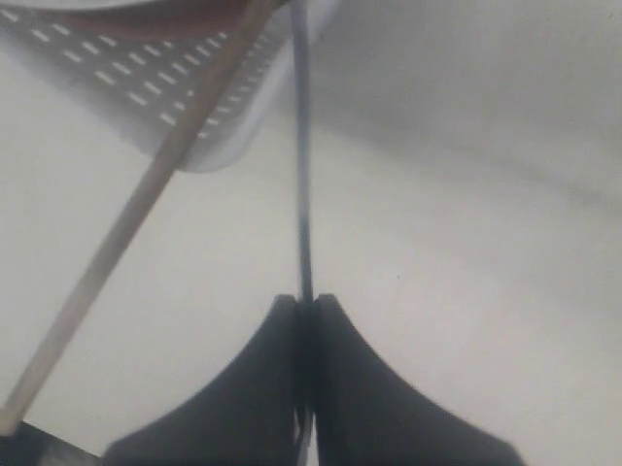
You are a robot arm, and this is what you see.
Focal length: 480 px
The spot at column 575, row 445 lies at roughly 24.9 centimetres from the camera.
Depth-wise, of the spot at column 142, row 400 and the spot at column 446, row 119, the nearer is the spot at column 446, row 119.
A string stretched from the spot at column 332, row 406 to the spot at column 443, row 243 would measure 15.9 centimetres.
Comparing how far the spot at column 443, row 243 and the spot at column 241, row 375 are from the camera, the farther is the spot at column 443, row 243.
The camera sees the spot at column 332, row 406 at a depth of 6.8 centimetres.
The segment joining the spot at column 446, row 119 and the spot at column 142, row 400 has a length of 30.8 centimetres.
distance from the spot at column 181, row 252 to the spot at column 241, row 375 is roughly 20.5 centimetres
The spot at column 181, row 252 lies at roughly 27.3 centimetres from the camera.
